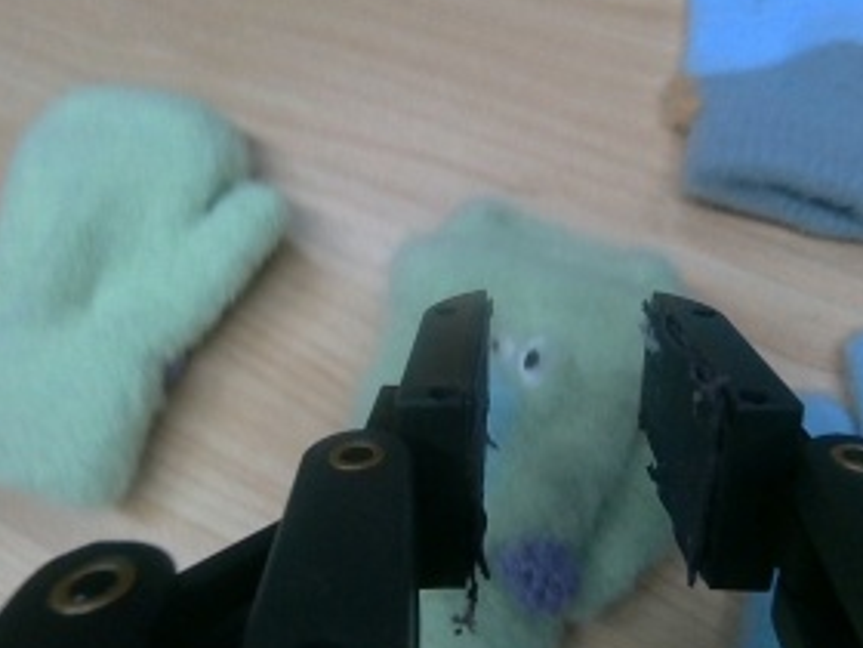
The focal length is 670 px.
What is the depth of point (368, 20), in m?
0.227
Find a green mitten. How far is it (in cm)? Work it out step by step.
Position in the image: (137, 226)
Edge pixels: (30, 492), (186, 99)
Size in pixels = sqrt((186 - 30)^2 + (492 - 99)^2) = 423 px
True size: about 10.7 cm
Distance from the camera = focal length * true size / size in pixels = 670 * 10.7 / 423 = 16.9 cm
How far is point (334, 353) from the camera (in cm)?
17.3
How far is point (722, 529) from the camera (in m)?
0.076
